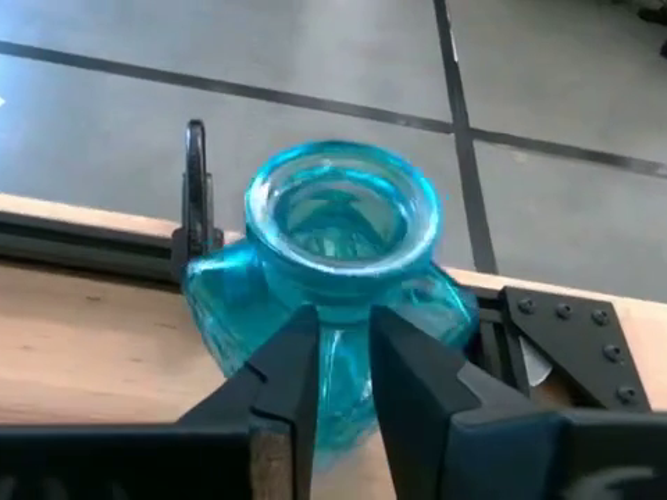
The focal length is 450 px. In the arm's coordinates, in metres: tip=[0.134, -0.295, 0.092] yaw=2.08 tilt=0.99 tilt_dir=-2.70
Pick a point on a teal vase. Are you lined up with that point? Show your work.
Teal vase: pixel (324, 278)
Going straight down, the gripper lands at: (343, 327)
Offset right in the picture ≈ -0.007 m
Offset up in the picture ≈ 0.005 m
Picture right, in the arm's axes = (cos(yaw), sin(yaw)) = (cos(2.08), sin(2.08)) = (-0.487, 0.873)
Picture up, in the arm's axes = (-sin(yaw), cos(yaw)) = (-0.873, -0.487)
Move = offset right × picture right + offset up × picture up = -0.007 × (-0.487, 0.873) + 0.005 × (-0.873, -0.487) = (-0.001, -0.009) m
New position = tip + move = (0.134, -0.295) + (-0.001, -0.009) = (0.133, -0.304) m
Distance to move = √((-0.001)² + (-0.009)²) = 0.009 m
Lined up (within 0.02 m)? 0.009 < 0.02, so yes
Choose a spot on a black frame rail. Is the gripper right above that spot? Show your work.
Black frame rail: pixel (14, 238)
Going straight down, the gripper lands at: (343, 327)
Offset right in the picture ≈ -0.141 m
Offset up in the picture ≈ 0.082 m
Picture right, in the arm's axes = (cos(yaw), sin(yaw)) = (cos(2.08), sin(2.08)) = (-0.487, 0.873)
Picture up, in the arm's axes = (-sin(yaw), cos(yaw)) = (-0.873, -0.487)
Move = offset right × picture right + offset up × picture up = -0.141 × (-0.487, 0.873) + 0.082 × (-0.873, -0.487) = (-0.003, -0.163) m
New position = tip + move = (0.134, -0.295) + (-0.003, -0.163) = (0.131, -0.458) m
Distance to move = √((-0.003)² + (-0.163)²) = 0.163 m
Lined up (within 0.02 m)? 0.163 ≥ 0.02, so no
